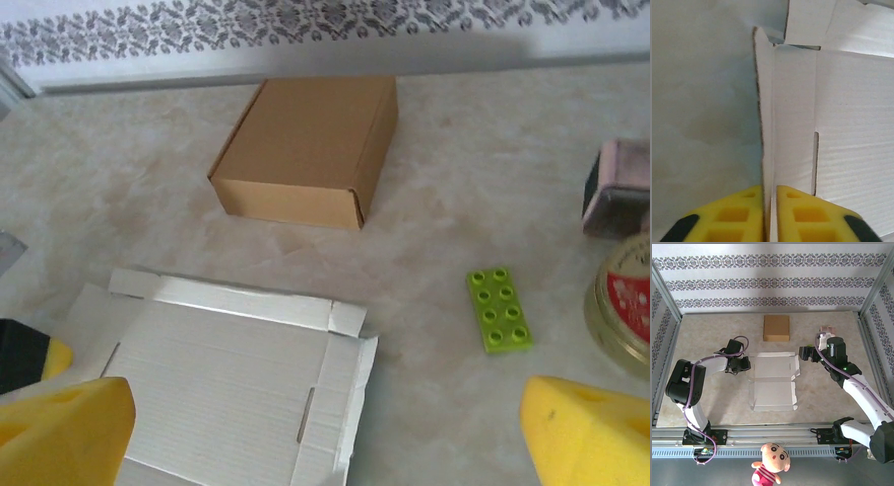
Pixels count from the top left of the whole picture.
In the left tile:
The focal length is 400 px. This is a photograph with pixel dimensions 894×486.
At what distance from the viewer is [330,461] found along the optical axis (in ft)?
0.90

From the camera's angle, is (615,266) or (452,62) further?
(452,62)

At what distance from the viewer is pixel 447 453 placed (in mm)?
259

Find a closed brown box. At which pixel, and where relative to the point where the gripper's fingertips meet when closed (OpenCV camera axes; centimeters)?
(304, 147), offset (-1.9, -13.0, 28.4)

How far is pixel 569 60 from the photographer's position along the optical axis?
43.8cm

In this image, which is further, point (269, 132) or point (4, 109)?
point (4, 109)

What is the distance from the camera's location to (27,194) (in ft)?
1.76

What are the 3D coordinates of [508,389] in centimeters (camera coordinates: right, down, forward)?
(12.5, 9.7, 27.1)

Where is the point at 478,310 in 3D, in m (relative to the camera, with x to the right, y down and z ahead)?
(0.114, 0.047, 0.295)

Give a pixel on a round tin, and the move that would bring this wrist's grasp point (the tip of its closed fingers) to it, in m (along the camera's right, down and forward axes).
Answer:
[621, 315], offset (0.181, 0.007, 0.149)

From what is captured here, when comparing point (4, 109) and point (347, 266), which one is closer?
point (347, 266)

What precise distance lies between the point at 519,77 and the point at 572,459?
0.45 metres

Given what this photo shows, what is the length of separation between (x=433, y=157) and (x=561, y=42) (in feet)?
0.65

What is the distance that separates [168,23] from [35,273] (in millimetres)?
368

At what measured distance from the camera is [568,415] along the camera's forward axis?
0.253 ft

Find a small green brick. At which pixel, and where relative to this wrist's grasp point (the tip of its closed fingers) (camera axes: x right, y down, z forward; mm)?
(498,310), offset (125, 11, 196)

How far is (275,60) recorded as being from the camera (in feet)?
1.78

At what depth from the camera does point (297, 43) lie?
1.688ft

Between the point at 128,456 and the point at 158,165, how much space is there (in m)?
0.33

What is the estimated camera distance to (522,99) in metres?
0.41
